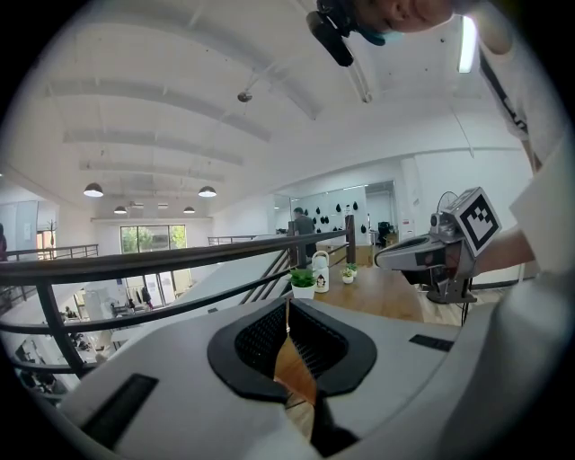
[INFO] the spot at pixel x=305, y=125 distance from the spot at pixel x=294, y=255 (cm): 323.1
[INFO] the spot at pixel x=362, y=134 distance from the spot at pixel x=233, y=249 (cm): 293.5
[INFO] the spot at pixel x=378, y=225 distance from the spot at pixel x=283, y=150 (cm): 530.5
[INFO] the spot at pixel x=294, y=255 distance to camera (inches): 131.2
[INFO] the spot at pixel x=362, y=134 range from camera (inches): 81.7
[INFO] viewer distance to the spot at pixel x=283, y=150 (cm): 325.9
